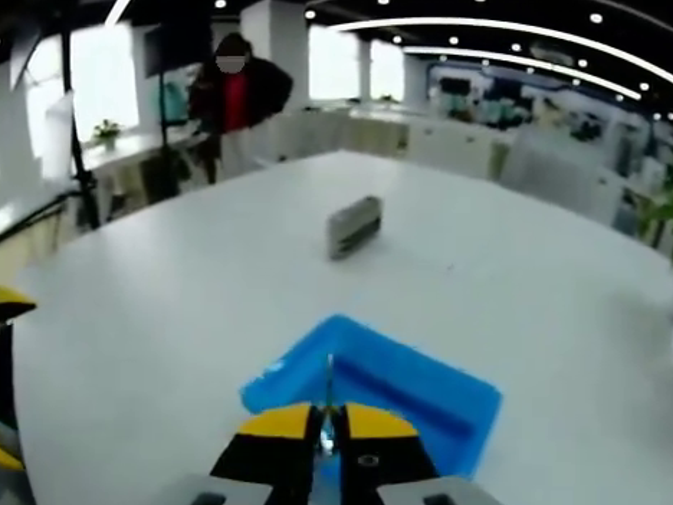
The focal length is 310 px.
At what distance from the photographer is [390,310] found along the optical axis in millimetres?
371

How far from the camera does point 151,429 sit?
208 millimetres

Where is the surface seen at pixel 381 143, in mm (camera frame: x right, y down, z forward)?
(583, -1390, 3690)

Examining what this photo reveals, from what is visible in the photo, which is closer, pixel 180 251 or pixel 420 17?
pixel 180 251

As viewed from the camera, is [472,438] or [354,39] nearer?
[472,438]

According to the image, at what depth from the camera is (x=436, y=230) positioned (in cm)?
56.5

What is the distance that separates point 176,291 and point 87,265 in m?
0.25

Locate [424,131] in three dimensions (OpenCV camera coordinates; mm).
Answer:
(786, -1062, 2468)

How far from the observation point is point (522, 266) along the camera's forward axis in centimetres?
45.7

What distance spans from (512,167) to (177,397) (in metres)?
1.51

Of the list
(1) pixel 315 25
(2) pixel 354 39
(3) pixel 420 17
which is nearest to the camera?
(3) pixel 420 17

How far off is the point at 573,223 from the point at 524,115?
4.63m

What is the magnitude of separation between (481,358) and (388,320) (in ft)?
0.39

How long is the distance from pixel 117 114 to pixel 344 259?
4.21 metres

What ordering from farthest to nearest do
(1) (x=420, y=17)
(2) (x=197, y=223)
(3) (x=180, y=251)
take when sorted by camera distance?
1. (1) (x=420, y=17)
2. (2) (x=197, y=223)
3. (3) (x=180, y=251)

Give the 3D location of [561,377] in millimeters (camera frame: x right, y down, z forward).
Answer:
(258, 141, 257)

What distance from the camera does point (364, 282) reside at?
16.53 inches

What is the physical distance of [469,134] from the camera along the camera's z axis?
7.289ft

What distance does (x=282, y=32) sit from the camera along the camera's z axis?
310.9 centimetres

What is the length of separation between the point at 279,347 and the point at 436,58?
6323mm

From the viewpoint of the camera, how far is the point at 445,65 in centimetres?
462.6

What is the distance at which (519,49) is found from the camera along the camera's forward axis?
12.294ft

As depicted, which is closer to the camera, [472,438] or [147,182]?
[472,438]
